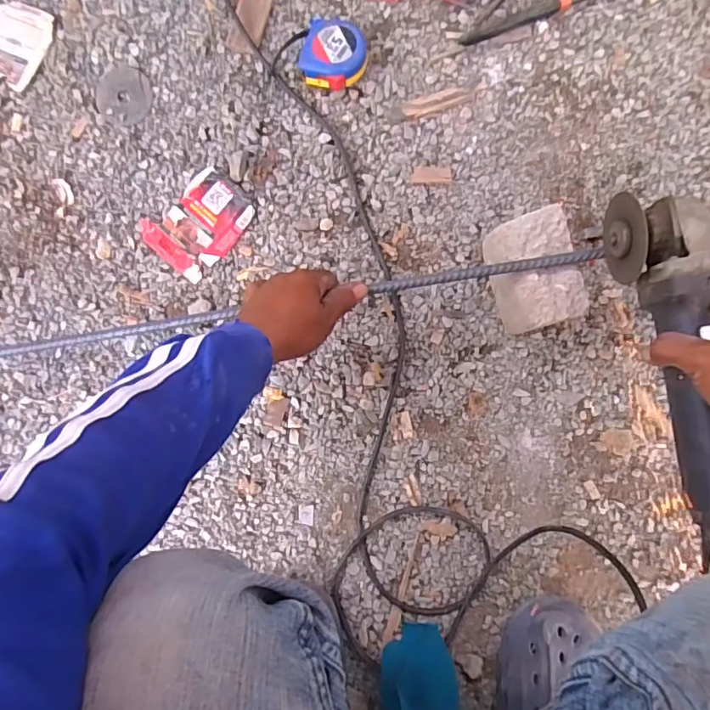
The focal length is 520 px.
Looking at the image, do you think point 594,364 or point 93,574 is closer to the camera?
point 93,574

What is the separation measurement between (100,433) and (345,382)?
1.080ft

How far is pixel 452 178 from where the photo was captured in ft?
1.902

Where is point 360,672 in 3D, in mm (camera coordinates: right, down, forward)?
(6, 331, 546)

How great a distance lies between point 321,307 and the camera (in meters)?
0.444

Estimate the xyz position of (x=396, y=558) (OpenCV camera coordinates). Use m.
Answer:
(0.043, 0.214, 0.551)

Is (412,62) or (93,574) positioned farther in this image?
(412,62)

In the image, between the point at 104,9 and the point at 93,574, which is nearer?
the point at 93,574

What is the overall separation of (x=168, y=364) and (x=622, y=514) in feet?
1.576

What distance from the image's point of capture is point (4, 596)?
190 mm

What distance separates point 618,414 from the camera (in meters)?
0.554

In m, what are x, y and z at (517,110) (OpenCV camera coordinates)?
(0.181, -0.271, 0.582)

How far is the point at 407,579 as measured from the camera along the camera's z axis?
549 mm

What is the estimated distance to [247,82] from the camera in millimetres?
595

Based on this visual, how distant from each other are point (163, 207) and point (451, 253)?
326mm

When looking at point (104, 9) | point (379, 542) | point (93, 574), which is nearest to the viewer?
point (93, 574)

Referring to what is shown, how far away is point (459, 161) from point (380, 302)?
179 mm

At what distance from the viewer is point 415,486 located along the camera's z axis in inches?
21.88

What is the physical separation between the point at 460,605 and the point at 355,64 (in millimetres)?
581

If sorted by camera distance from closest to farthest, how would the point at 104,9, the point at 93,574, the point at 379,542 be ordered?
the point at 93,574
the point at 379,542
the point at 104,9

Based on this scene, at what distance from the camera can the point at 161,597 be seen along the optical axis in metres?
0.226

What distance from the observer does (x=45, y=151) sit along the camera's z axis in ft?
1.983

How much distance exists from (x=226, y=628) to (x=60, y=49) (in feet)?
2.221
